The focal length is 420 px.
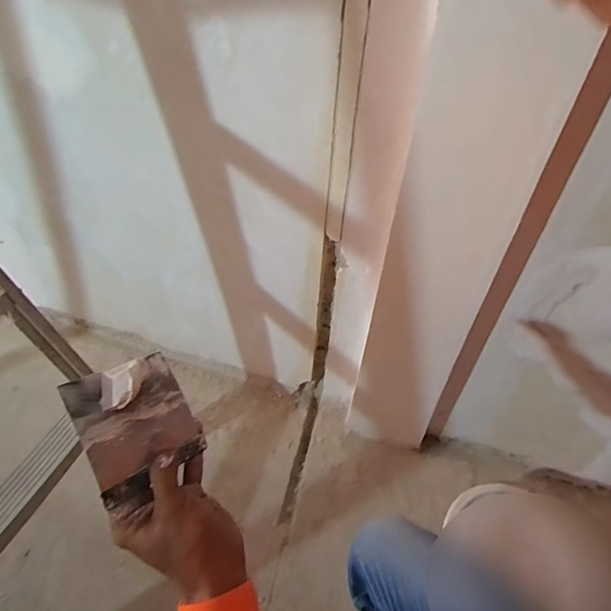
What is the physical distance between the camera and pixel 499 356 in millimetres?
786

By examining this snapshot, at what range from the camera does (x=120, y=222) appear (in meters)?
0.92

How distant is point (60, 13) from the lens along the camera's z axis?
677 mm

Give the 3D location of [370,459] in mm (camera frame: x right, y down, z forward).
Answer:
(156, 370, 1010)

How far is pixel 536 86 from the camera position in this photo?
448 mm

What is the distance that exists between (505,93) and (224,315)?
29.26 inches

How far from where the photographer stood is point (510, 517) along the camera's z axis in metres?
0.92

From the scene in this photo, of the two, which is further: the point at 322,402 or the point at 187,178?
the point at 322,402

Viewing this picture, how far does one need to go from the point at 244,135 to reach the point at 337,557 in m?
0.83

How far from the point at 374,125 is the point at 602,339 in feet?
1.71

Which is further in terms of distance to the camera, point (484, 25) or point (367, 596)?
point (367, 596)

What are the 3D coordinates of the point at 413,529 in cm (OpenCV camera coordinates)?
(15.5, 32.2, 60.5)

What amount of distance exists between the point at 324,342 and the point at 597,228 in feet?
1.86

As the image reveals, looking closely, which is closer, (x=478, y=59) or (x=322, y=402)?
(x=478, y=59)

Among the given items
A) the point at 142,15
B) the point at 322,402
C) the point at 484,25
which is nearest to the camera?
the point at 484,25

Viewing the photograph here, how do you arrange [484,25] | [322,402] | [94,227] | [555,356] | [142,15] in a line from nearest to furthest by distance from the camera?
[484,25]
[142,15]
[555,356]
[94,227]
[322,402]

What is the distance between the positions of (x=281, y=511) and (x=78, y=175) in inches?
32.58

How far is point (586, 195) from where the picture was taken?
22.15 inches

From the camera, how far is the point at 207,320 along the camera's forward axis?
109.4cm

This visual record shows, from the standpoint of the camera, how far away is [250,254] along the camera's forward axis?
33.58 inches

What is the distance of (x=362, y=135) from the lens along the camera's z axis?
615 millimetres

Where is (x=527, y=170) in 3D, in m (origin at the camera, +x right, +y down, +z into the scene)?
(0.272, -0.165, 0.513)

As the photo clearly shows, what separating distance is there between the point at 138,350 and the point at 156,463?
100.5 centimetres
